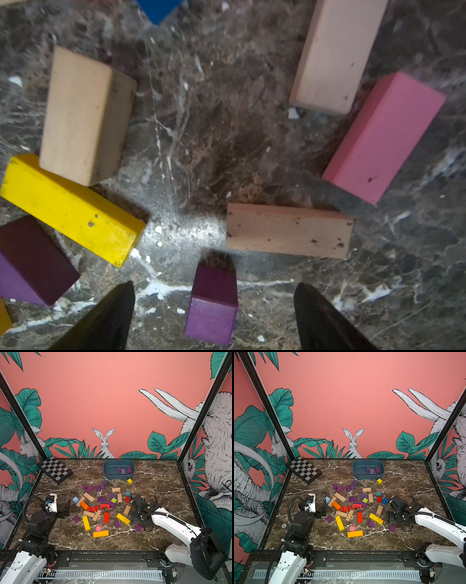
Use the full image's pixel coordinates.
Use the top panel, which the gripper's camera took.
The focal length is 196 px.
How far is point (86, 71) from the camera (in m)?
0.095
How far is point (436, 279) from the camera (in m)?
0.136
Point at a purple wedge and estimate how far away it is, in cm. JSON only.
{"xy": [26, 260], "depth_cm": 13.3}
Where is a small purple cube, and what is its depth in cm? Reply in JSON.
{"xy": [212, 302], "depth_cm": 11.7}
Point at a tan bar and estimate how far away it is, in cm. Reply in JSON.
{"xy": [288, 230], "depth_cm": 12.2}
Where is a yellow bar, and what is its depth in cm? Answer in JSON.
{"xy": [71, 209], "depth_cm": 12.8}
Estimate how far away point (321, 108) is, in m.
0.107
